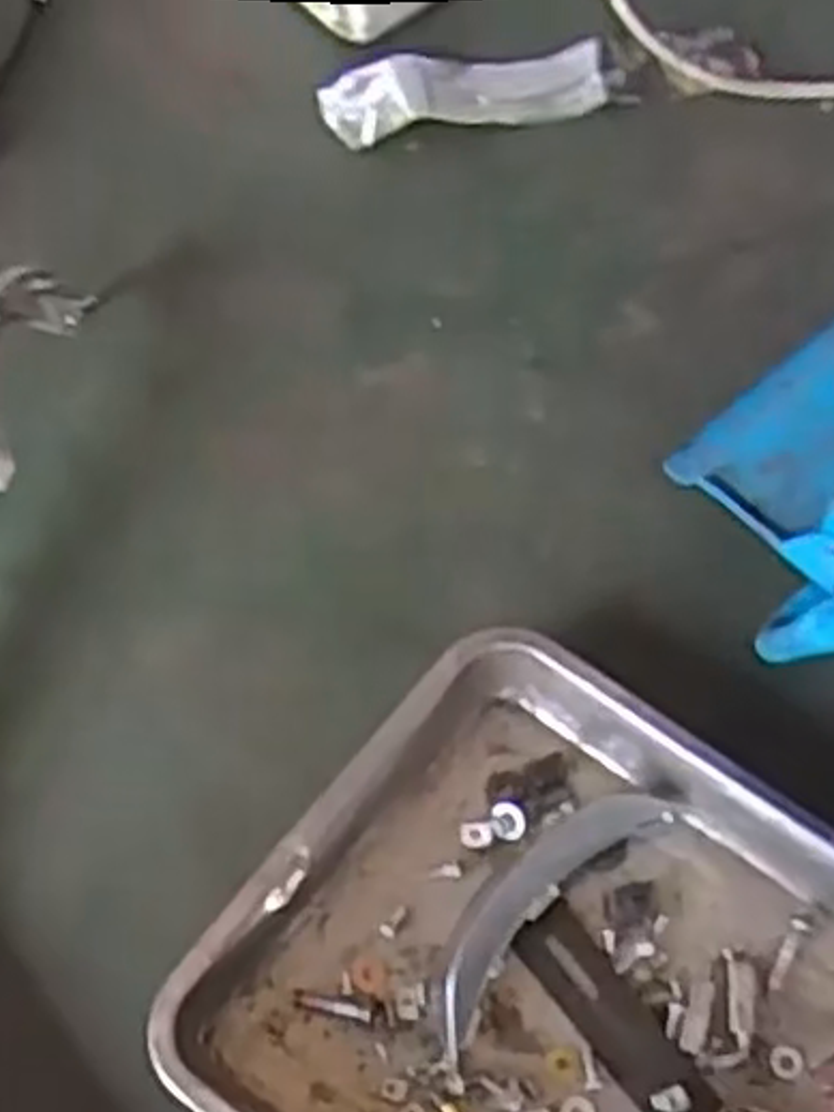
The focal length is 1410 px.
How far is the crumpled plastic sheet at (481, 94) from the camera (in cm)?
90.0
